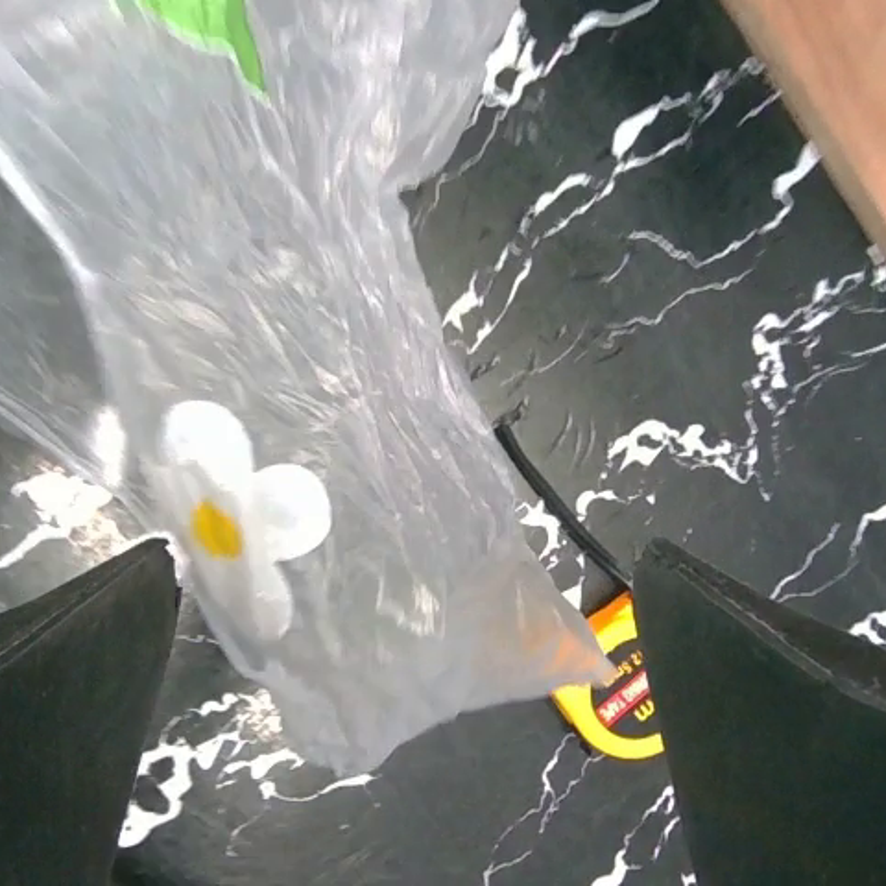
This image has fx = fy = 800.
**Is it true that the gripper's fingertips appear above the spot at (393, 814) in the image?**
Yes.

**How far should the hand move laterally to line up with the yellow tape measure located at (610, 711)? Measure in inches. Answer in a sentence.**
The left/right displacement of the yellow tape measure located at (610, 711) relative to the tool tip is 3.1 inches right.

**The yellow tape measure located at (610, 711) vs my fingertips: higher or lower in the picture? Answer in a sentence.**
The yellow tape measure located at (610, 711) is lower in the picture.

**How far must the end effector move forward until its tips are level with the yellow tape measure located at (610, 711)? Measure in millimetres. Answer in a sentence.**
Depth-wise, along the approach, the yellow tape measure located at (610, 711) lies in front of the fingers by 37 millimetres.

